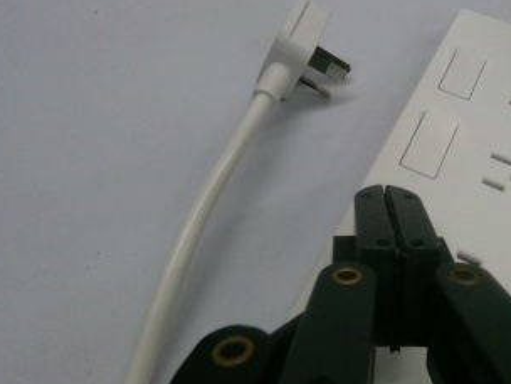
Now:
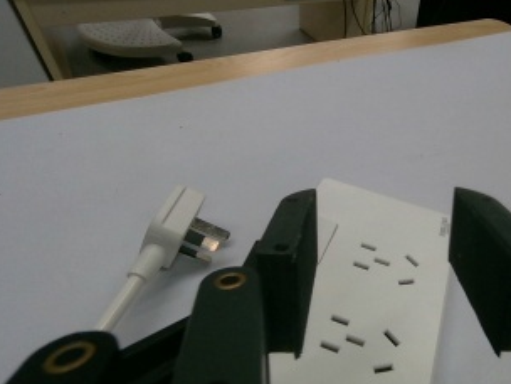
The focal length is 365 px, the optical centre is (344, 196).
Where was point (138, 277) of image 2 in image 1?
[267, 95]
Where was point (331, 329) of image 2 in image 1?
[493, 167]
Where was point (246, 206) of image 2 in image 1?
[361, 43]
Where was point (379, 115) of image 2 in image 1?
out of view
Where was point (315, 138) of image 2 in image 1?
out of view
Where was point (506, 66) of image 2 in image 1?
out of view
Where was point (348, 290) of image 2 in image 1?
[508, 129]
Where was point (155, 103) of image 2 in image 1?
out of view
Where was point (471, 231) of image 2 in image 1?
on the gripper
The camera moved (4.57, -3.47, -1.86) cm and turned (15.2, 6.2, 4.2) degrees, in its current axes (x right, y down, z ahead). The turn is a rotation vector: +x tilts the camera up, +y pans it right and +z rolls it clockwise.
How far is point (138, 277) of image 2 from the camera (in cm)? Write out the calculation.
Same point in image 1: (267, 95)
Lens distortion: small
Corrected for the turn = (267, 95) rotated by (-15.2, -6.2, -4.2) degrees = (224, 200)
Disparity in x = 224 − 138 = 86 px
Pixels from centre = 224 − 344 = -120 px
Depth = (focal length × move right − pixels from centre × move ahead) ÷ disparity = (365 × 4.57 − (-120) × (-1.86)) ÷ 86 = (1668.05 − 223.2) ÷ 86 = 1444.85 ÷ 86 = 16.8 cm
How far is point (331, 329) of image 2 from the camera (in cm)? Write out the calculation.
Same point in image 1: (493, 167)
Lens distortion: small
Corrected for the turn = (493, 167) rotated by (-15.2, -6.2, -4.2) degrees = (451, 255)
Disparity in x = 451 − 331 = 120 px
Pixels from centre = 451 − 344 = 107 px
Depth = (focal length × move right − pixels from centre × move ahead) ÷ disparity = (365 × 4.57 − 107 × (-1.86)) ÷ 120 = (1668.05 − (-199.02)) ÷ 120 = 1867.07 ÷ 120 = 15.6 cm
